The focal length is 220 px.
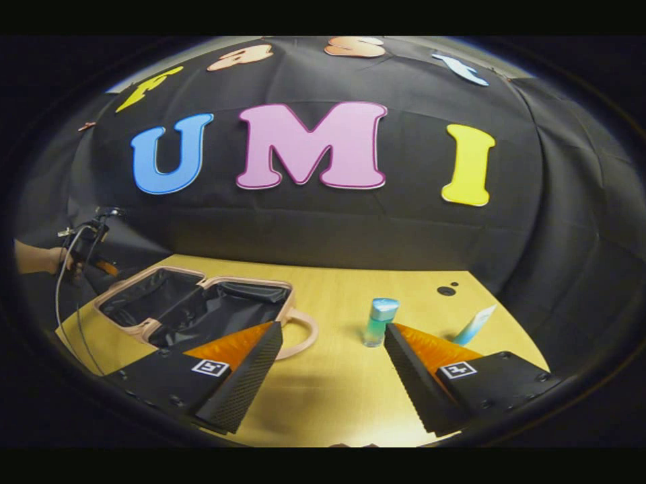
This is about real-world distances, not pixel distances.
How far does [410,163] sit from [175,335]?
0.671 metres

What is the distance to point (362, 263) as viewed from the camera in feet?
1.992

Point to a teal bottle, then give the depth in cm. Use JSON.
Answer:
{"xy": [379, 321], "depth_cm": 30.0}

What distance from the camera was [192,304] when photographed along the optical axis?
37.0 cm

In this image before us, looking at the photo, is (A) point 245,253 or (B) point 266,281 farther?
(A) point 245,253

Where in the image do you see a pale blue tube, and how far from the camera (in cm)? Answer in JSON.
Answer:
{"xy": [476, 326], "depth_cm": 26.9}

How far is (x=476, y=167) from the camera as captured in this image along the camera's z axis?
17.85 inches

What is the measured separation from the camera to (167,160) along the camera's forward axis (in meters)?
0.457

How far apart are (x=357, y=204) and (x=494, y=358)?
0.486 m

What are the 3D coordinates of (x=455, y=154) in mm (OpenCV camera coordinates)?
(350, -269, 448)

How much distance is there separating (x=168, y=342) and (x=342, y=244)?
0.497 m

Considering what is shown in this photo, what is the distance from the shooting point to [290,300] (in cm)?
39.5

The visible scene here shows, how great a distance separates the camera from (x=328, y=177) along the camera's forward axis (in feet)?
1.607

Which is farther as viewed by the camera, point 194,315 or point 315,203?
point 315,203

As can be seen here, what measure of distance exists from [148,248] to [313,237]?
0.662 m

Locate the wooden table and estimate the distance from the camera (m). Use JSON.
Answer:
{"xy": [330, 396], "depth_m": 0.236}

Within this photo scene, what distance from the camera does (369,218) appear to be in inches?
21.03

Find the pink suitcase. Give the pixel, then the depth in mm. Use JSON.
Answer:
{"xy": [196, 306], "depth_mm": 380}

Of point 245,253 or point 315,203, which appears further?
point 245,253

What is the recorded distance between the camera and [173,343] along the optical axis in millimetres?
286

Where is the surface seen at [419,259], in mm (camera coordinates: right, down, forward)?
(283, 56, 584)
